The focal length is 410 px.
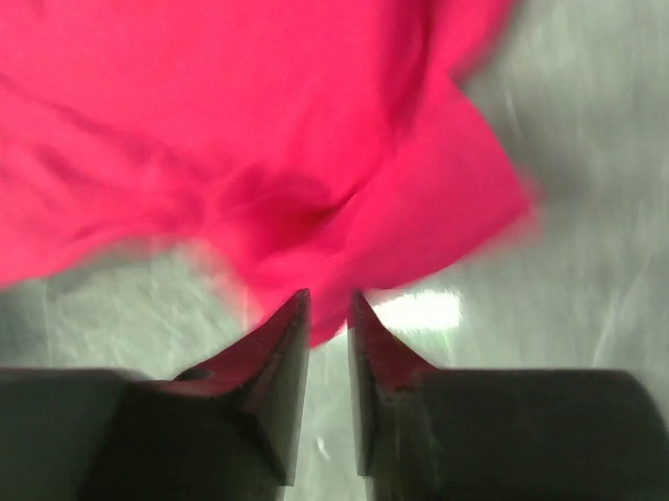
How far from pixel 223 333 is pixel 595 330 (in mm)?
263

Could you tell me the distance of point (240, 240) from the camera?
29.6cm

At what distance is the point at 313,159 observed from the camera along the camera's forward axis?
26.2cm

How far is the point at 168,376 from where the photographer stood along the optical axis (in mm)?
381

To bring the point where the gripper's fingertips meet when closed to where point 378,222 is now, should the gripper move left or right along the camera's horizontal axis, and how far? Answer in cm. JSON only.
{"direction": "right", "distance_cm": 2.7}

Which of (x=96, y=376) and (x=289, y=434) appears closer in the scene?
(x=96, y=376)

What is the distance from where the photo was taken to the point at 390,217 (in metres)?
0.24

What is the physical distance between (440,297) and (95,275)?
0.34 metres

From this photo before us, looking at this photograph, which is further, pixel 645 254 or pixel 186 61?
pixel 186 61

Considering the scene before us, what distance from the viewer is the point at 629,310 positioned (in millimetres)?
202

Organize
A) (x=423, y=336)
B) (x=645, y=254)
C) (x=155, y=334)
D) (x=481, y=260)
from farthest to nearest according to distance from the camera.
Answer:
(x=155, y=334) → (x=423, y=336) → (x=481, y=260) → (x=645, y=254)

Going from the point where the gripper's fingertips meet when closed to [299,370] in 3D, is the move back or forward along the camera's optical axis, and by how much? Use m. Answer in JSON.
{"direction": "back", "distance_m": 0.040}

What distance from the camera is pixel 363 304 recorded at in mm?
125

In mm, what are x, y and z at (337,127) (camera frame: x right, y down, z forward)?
(-4, -73, 248)

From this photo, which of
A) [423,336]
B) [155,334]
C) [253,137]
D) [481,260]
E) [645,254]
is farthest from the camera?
[155,334]

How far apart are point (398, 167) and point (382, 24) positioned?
0.247 ft

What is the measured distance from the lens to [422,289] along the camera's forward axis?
25.0cm

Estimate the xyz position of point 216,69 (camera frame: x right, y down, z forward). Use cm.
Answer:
(-8.7, -12.4, 28.1)

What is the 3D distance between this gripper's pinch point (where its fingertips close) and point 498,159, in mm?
124

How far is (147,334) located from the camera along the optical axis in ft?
1.26

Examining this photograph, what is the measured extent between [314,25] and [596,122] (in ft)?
0.53

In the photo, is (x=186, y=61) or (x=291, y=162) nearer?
(x=291, y=162)

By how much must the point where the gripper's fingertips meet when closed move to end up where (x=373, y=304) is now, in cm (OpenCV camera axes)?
(2.5, 1.8, 11.8)

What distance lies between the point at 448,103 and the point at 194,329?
10.65 inches

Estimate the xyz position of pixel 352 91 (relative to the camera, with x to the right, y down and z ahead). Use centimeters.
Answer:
(0.6, -9.1, 23.7)

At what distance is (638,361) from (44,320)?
0.56m

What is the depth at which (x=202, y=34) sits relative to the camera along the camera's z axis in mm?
280
